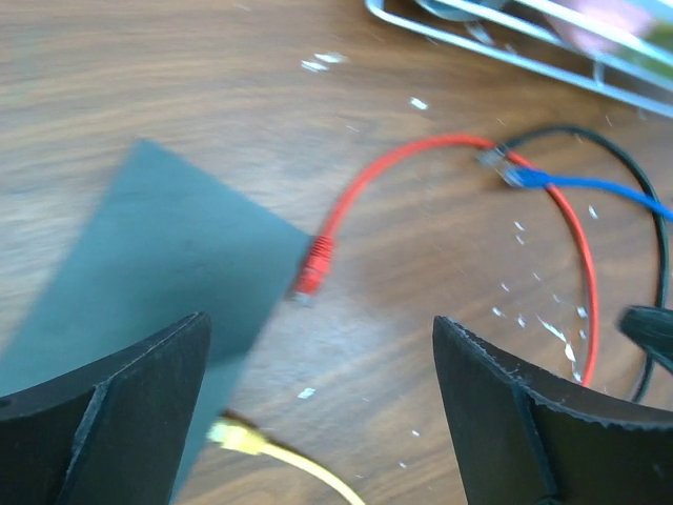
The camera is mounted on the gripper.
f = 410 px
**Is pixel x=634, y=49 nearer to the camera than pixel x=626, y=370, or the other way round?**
pixel x=634, y=49

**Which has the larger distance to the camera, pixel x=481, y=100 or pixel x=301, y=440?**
pixel x=481, y=100

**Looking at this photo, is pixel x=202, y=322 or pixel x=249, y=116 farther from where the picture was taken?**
pixel x=249, y=116

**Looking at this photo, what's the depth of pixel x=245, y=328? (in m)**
around 0.214 m

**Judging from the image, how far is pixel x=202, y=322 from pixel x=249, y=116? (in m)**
around 0.142 m

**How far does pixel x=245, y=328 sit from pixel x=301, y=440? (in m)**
around 0.087 m

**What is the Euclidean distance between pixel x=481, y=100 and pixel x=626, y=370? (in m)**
around 0.267 m

